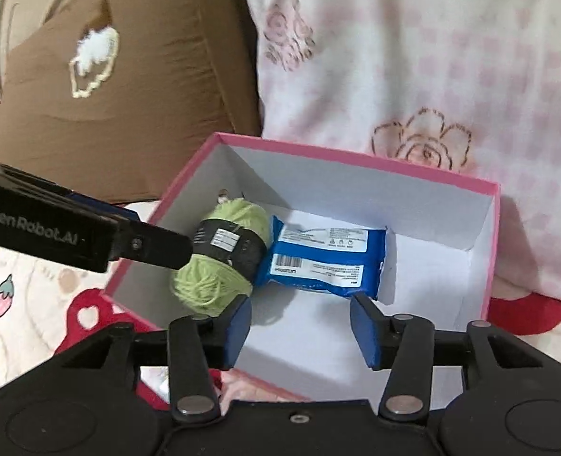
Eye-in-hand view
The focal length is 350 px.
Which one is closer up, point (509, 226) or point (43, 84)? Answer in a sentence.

Checking point (509, 226) against point (43, 84), the one with less depth is point (509, 226).

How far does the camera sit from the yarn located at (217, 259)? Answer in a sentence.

In this image, the depth of the yarn located at (217, 259) is roughly 31.5 cm.

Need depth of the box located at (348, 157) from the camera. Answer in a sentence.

The camera is separated from the box located at (348, 157) by 30.7 cm.

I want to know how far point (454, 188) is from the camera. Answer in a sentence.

The camera's distance to point (454, 188) comes out to 27.6 cm.

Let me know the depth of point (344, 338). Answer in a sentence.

Point (344, 338) sits 31.7 cm from the camera.

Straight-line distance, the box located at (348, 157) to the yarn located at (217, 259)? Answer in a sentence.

The box located at (348, 157) and the yarn located at (217, 259) sit about 14.8 cm from each other.

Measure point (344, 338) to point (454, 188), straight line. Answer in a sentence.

Measured in 3D, the distance from point (344, 338) to point (454, 188) is 17.0 cm.

